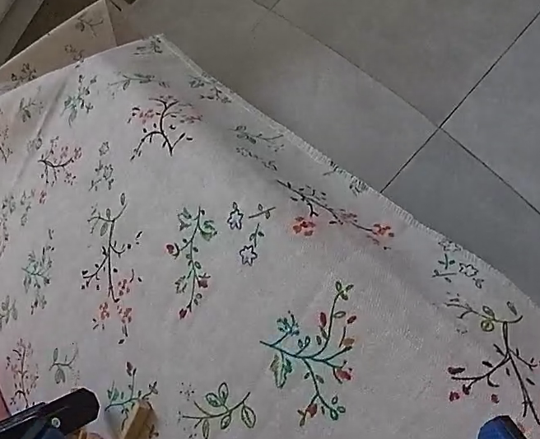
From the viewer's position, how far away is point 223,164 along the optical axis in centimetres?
25.0

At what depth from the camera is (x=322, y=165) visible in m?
0.272

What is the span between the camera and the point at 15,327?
1.087ft

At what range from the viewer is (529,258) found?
398 millimetres

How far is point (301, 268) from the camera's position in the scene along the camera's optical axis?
0.208 metres

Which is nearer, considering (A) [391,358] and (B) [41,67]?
(A) [391,358]

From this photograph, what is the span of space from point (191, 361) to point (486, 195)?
32.2cm

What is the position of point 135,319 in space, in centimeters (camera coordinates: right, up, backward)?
(-7.1, -5.2, -25.9)

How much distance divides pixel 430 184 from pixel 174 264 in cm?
29.9

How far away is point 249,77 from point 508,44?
315 millimetres

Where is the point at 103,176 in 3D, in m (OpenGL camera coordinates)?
(-0.103, 0.028, -0.304)

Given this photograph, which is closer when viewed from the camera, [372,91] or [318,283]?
[318,283]

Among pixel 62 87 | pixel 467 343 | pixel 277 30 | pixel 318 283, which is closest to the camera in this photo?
pixel 467 343

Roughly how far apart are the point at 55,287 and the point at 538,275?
380mm

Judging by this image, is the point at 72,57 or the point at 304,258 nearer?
the point at 304,258

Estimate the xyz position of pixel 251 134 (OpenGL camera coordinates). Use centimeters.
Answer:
(-1.0, 4.7, -28.1)

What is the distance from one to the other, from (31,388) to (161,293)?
0.142m

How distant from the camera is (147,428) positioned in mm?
237

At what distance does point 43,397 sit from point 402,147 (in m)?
0.388

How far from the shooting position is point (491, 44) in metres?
0.457

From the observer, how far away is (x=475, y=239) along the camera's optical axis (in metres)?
0.429

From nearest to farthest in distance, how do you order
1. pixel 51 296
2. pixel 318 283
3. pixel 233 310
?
pixel 318 283 → pixel 233 310 → pixel 51 296

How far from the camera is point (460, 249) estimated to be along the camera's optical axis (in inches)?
8.90
